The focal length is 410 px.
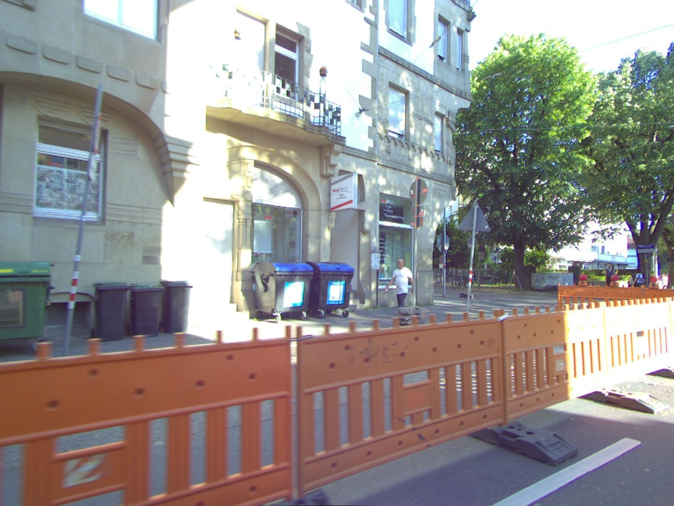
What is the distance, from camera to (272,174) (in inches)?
464

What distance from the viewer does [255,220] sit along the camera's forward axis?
1240cm

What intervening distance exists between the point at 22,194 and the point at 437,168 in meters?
13.7

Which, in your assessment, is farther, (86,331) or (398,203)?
(398,203)

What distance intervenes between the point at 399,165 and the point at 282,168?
5.12m

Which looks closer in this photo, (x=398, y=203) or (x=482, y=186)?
(x=398, y=203)

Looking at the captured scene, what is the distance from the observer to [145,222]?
889cm

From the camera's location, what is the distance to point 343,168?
13.0 meters

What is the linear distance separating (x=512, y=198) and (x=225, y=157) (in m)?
19.1

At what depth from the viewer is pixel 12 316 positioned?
626cm

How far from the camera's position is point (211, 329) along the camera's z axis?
8885mm

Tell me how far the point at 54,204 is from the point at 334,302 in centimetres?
676

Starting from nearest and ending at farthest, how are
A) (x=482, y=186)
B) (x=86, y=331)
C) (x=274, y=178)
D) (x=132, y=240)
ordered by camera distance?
(x=86, y=331) → (x=132, y=240) → (x=274, y=178) → (x=482, y=186)

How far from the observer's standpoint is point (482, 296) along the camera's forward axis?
20.3m

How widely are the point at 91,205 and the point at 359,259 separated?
7931 millimetres

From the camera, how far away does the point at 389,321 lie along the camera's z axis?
10.7 metres

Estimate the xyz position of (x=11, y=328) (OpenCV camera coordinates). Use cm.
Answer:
(-499, 111, 622)

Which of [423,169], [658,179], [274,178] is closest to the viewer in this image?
[274,178]

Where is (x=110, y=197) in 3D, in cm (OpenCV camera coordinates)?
(-466, -110, 843)

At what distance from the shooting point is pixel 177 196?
918 cm

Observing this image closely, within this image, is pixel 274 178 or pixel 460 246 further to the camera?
pixel 460 246

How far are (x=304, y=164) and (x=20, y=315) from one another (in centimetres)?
768

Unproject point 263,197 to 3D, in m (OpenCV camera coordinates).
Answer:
(-2.08, -1.50, 11.57)
